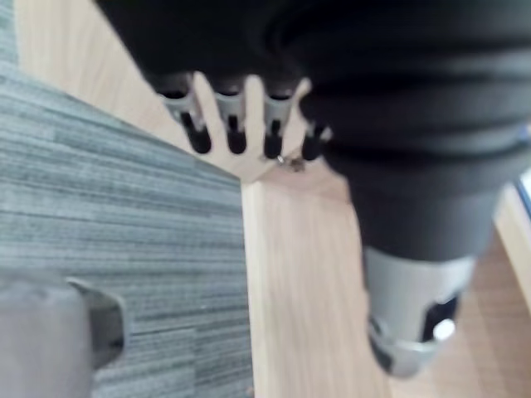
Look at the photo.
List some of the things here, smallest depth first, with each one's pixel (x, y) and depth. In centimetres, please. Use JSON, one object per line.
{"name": "gray plastic object", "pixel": [55, 332], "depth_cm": 7.7}
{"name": "small metal bracket", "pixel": [296, 163], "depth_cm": 51.8}

